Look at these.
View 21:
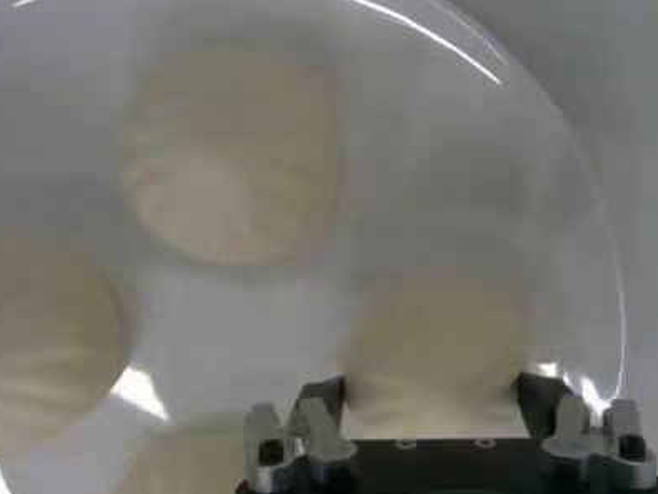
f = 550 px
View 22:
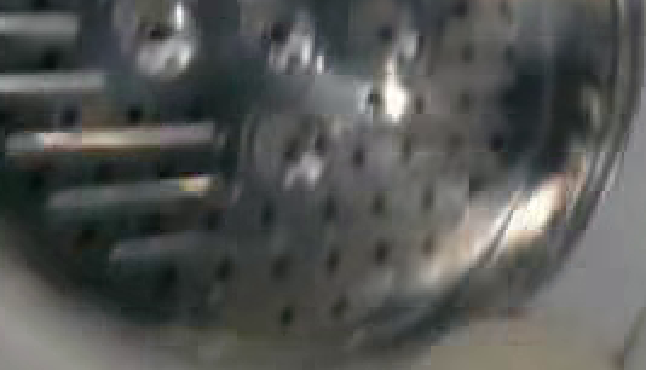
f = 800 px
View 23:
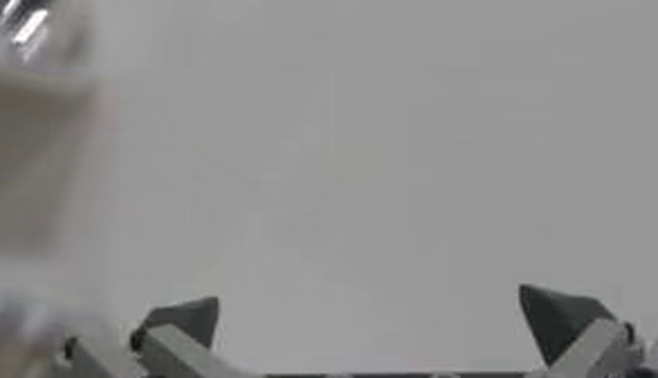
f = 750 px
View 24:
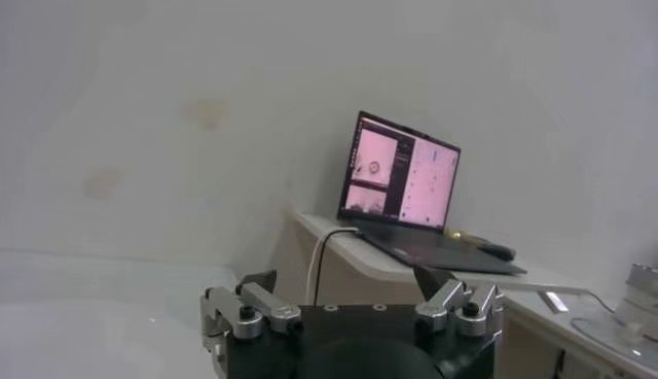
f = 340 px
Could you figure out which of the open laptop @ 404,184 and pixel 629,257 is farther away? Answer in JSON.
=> {"answer": "pixel 629,257"}
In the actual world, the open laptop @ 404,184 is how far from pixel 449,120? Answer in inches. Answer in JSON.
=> {"answer_in": 10.7}
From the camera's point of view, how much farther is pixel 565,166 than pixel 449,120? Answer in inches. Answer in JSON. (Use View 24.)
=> {"answer_in": 10.5}
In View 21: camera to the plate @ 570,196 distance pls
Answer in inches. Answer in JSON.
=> {"answer_in": 8.6}
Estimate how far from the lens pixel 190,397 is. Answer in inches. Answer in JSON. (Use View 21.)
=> {"answer_in": 10.0}
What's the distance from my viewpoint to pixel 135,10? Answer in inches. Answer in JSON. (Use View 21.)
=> {"answer_in": 8.4}
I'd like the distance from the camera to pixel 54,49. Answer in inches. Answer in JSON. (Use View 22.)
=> {"answer_in": 14.1}
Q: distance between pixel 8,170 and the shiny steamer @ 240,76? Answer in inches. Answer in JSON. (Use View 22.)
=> {"answer_in": 4.0}
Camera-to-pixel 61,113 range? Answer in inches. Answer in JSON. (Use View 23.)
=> {"answer_in": 36.1}
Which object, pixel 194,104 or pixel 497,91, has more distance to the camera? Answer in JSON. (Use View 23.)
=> {"answer": "pixel 194,104"}
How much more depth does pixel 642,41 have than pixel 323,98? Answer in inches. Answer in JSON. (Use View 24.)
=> {"answer_in": 20.1}
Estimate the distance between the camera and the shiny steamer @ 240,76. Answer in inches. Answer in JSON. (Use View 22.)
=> {"answer_in": 14.9}
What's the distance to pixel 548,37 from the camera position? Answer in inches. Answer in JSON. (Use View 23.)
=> {"answer_in": 22.5}
